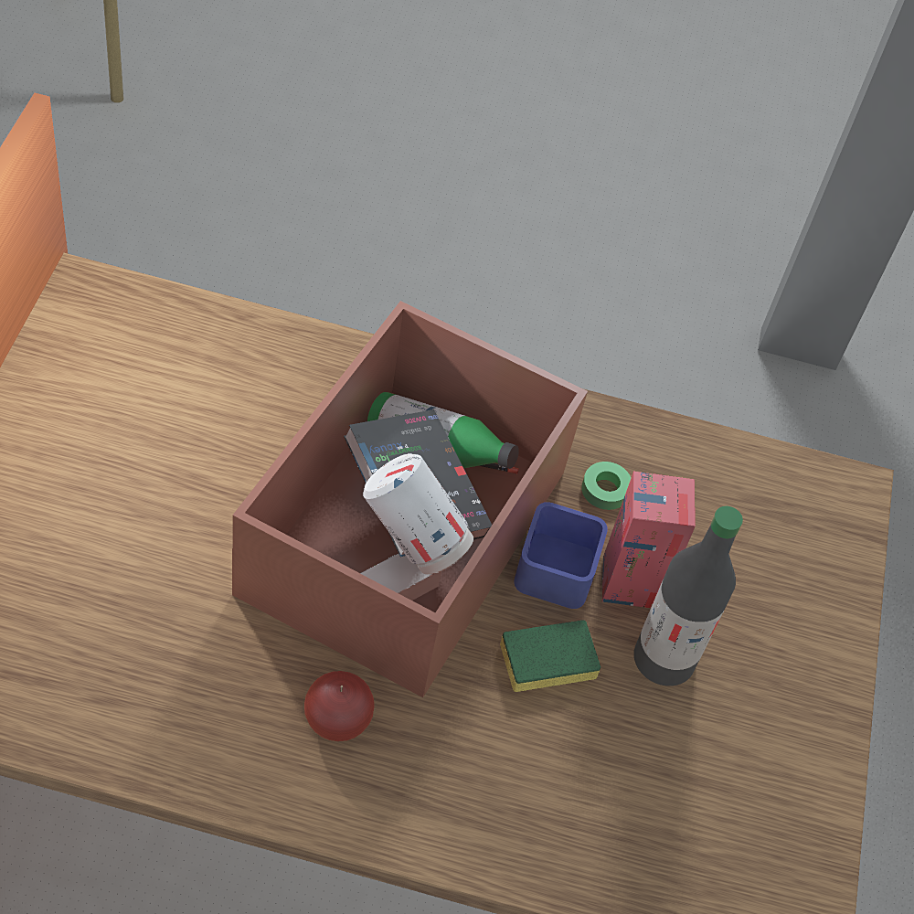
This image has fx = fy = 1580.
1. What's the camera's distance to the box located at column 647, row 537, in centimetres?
181 cm
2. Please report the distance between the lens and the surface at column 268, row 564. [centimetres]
178 cm
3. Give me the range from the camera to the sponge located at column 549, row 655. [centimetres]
185 cm
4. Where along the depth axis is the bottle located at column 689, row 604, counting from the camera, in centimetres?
173 cm
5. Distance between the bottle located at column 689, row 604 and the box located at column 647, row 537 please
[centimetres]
11 cm
